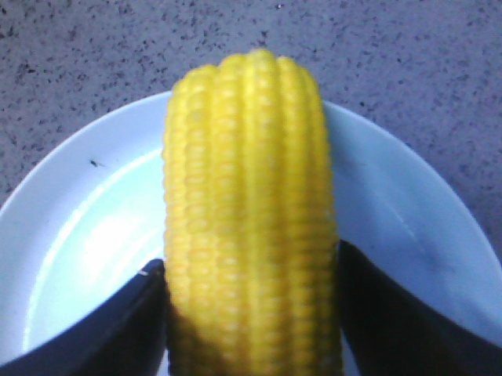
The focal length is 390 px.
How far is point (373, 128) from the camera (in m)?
0.132
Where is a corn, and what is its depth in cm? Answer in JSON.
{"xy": [252, 238], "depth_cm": 9.8}
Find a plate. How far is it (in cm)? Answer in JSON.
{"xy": [82, 221], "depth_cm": 14.8}
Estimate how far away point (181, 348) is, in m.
0.098
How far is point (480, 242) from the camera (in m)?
0.124
